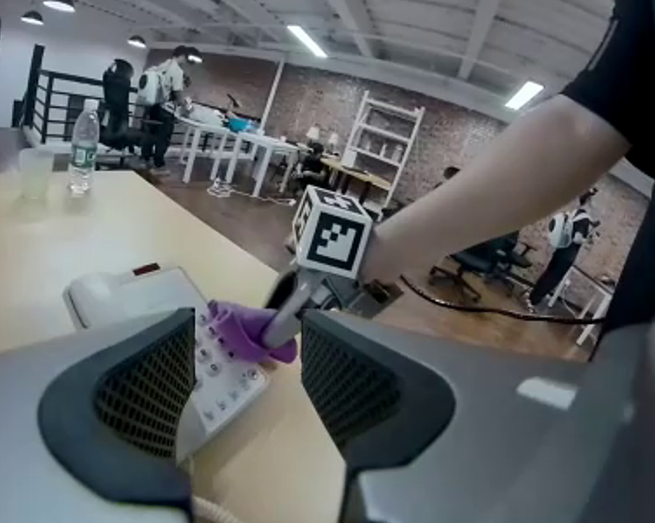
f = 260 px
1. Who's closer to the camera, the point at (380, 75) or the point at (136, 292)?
When the point at (380, 75) and the point at (136, 292) are compared by distance to the camera, the closer is the point at (136, 292).
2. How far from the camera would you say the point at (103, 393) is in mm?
The range from the camera to the point at (103, 393) is 45 millimetres.
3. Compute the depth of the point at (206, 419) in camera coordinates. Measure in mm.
Relative to the camera, the point at (206, 419) sits at a depth of 234 millimetres.
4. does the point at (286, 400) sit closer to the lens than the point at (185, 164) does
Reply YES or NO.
YES
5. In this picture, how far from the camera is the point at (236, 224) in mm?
The point at (236, 224) appears at a camera distance of 2543 millimetres.
